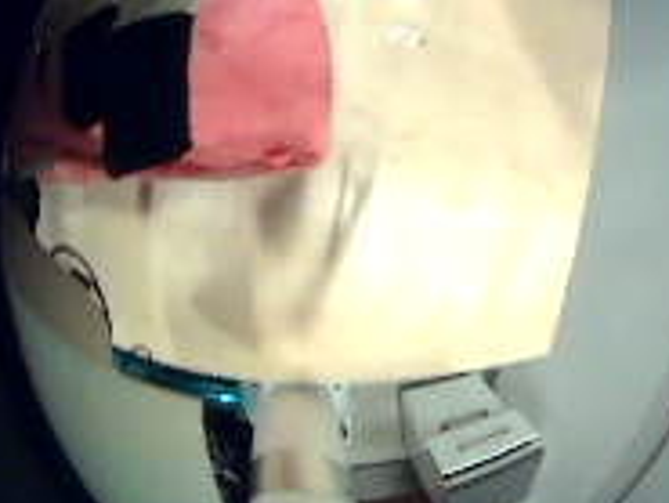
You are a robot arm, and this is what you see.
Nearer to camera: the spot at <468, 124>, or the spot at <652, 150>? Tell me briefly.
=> The spot at <468, 124>, it seems.
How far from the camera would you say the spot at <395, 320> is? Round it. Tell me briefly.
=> Maybe 11 inches.
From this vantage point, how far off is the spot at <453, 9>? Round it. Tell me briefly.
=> Roughly 7 inches.
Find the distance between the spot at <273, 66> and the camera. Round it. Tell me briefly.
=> 8 inches or so.
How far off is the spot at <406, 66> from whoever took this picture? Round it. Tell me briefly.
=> About 8 inches from the camera.
